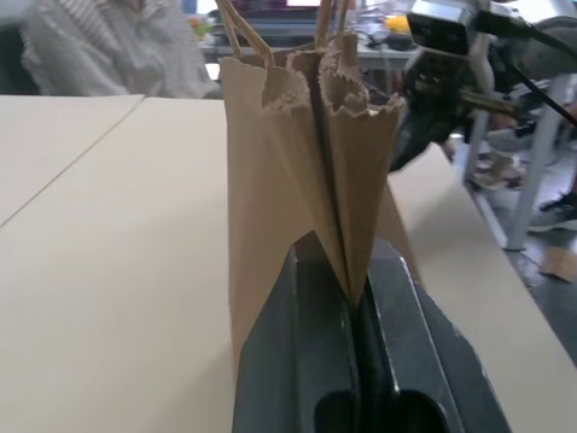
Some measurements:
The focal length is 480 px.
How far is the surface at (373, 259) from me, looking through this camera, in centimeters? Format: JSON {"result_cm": 7.5}
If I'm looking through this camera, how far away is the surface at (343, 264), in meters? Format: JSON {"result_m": 0.069}
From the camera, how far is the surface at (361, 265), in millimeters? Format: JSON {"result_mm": 69}
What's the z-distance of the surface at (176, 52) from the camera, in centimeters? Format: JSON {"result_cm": 99.1}
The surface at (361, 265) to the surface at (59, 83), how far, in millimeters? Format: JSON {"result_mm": 961}
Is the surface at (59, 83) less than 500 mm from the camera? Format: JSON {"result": false}
